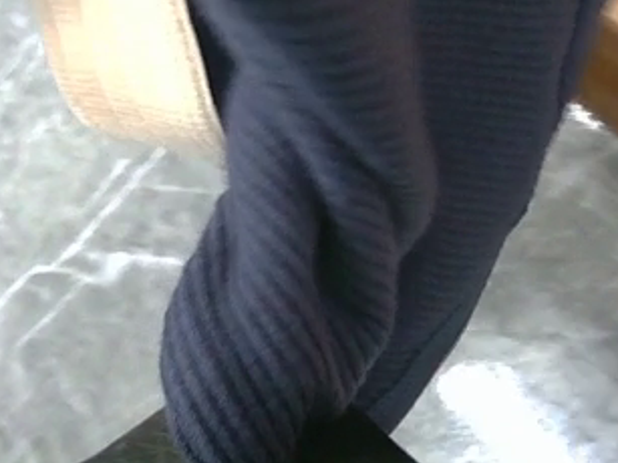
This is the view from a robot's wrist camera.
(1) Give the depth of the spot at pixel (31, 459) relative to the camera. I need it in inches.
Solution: It's about 13.7 inches away.
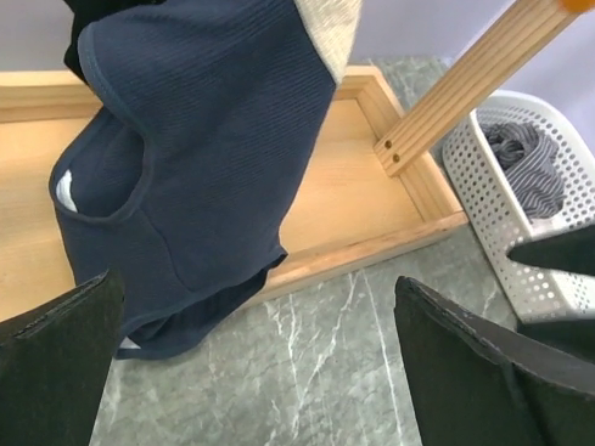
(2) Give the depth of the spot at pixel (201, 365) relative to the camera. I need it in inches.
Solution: It's about 15.5 inches away.
